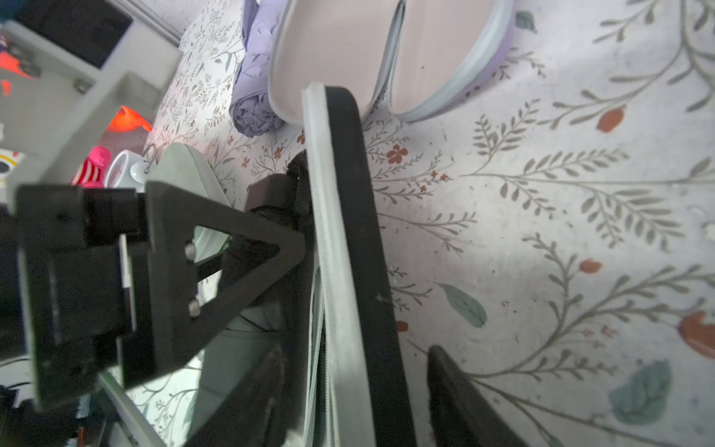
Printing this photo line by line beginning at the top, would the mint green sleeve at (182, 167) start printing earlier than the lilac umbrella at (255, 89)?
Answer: no
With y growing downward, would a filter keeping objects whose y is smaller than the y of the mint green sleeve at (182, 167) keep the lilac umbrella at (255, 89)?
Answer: yes
